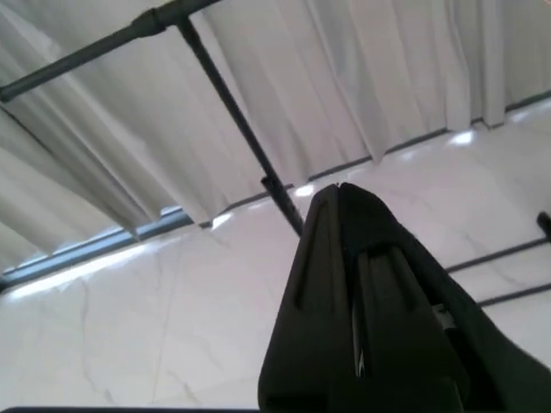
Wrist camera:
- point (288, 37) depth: 5 ft.
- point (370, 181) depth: 6 ft.
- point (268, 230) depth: 6 ft.
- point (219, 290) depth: 6 ft.
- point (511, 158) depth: 5 ft.
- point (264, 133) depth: 6 ft.
